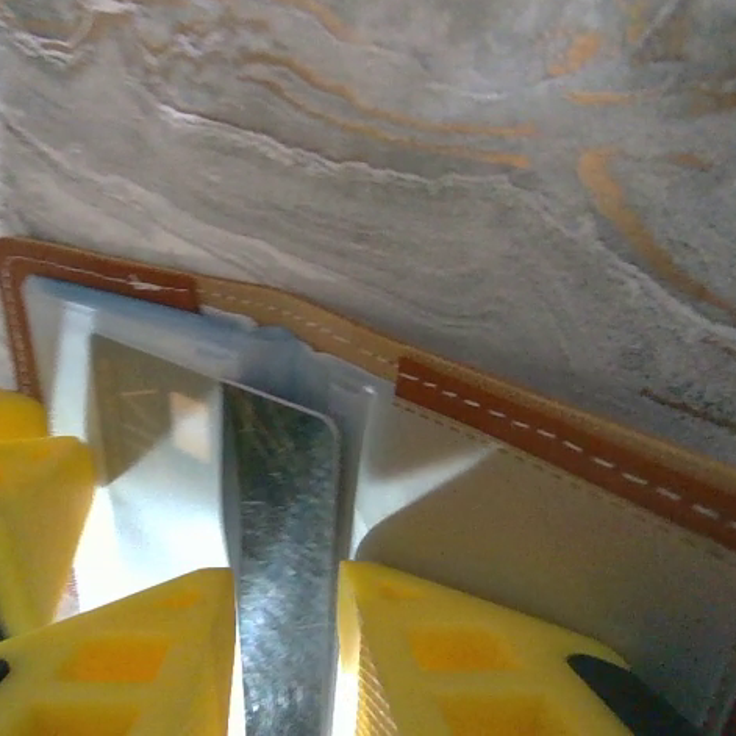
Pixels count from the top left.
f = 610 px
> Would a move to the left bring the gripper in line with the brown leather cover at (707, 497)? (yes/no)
no
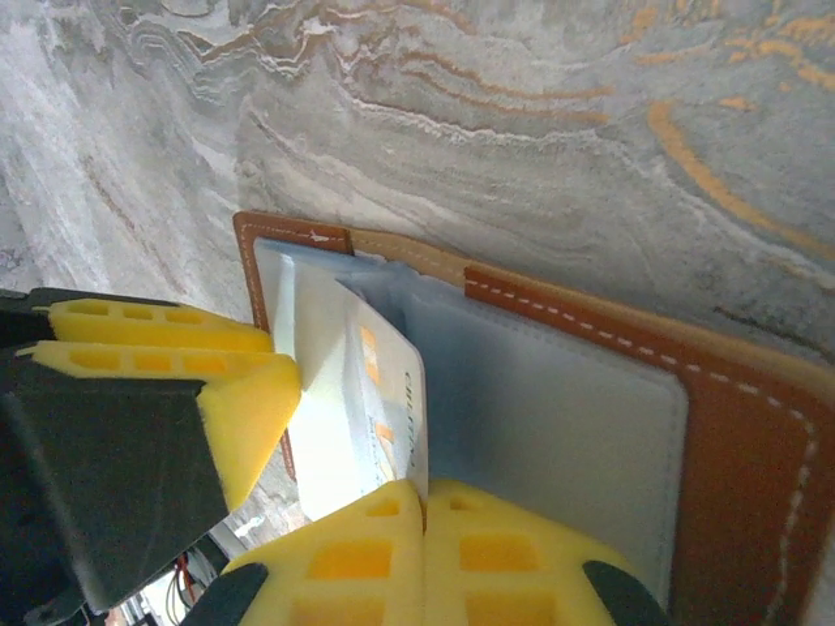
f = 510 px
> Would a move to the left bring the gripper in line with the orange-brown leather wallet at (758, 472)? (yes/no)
no
